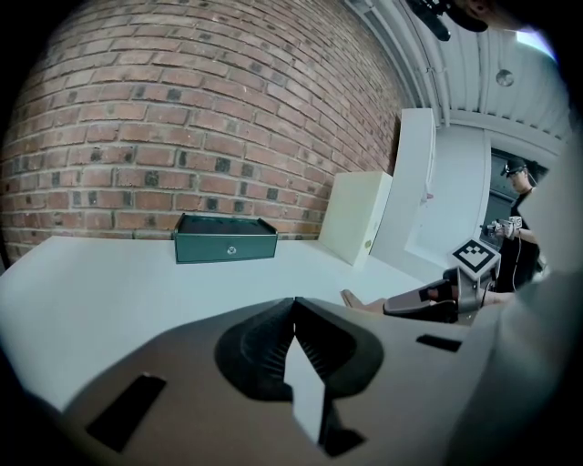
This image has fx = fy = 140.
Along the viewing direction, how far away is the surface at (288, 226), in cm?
roughly 57.0 cm
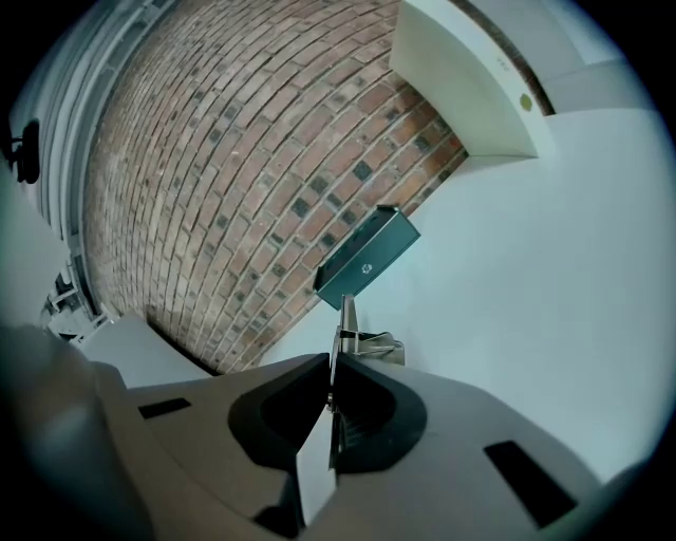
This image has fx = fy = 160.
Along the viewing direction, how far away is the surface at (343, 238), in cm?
roughly 44.7 cm
